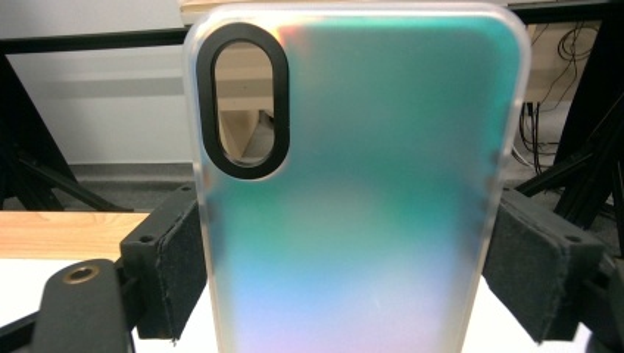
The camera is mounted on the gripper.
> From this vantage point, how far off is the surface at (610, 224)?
1.175 meters.
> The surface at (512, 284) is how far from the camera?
0.078 meters.
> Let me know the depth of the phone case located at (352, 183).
0.075 meters.
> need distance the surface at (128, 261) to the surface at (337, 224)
0.046 meters.
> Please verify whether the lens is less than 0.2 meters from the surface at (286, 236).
Yep.
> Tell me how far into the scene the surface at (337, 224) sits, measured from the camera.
0.079 meters.
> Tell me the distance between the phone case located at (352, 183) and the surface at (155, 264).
0.046 meters.
